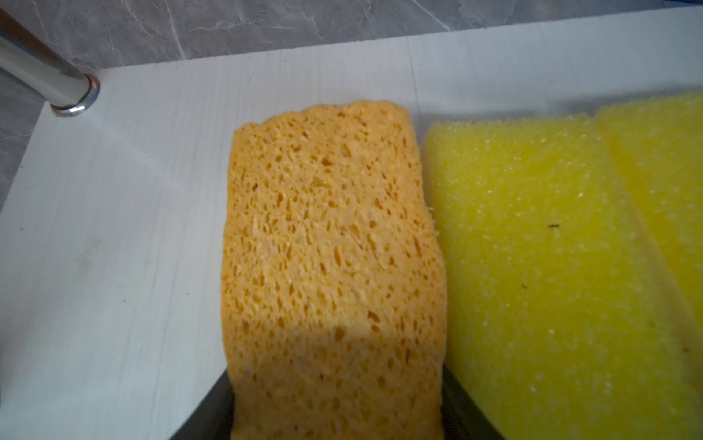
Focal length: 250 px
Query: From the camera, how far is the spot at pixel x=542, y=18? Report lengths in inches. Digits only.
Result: 9.4
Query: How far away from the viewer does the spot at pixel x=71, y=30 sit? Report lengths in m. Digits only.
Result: 0.277
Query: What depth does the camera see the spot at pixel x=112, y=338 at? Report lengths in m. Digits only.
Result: 0.111
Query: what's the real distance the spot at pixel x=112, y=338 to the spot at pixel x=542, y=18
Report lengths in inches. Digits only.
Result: 15.6
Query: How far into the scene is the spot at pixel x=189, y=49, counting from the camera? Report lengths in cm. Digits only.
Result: 25.6
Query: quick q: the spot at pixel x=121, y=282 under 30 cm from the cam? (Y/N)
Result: Y
